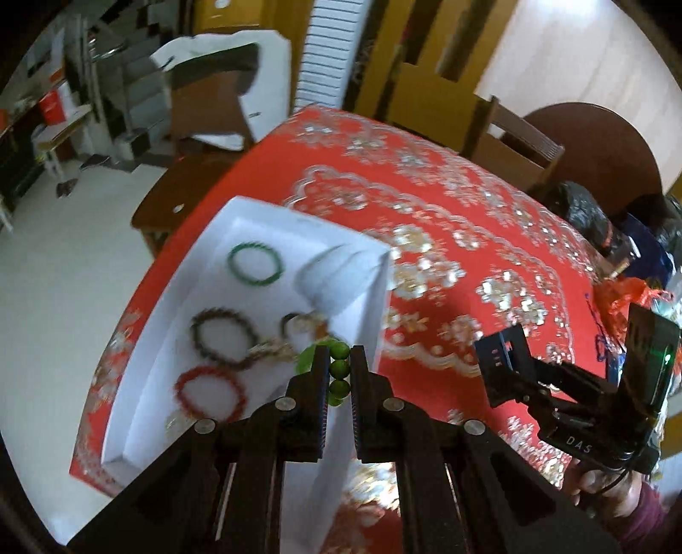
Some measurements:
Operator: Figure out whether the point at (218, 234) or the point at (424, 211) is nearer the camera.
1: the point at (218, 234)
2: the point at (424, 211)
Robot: 1: the point at (218, 234)
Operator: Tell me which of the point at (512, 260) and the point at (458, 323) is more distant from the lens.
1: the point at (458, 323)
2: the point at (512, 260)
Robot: 2: the point at (512, 260)
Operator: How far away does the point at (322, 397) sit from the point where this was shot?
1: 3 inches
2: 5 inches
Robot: 1: 3 inches
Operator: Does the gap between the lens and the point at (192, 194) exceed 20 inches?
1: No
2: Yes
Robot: 2: Yes
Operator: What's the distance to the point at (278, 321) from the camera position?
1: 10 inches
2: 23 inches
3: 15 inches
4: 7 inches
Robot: 1: 10 inches
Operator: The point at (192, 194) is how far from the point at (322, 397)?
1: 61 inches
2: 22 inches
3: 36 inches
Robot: 3: 36 inches
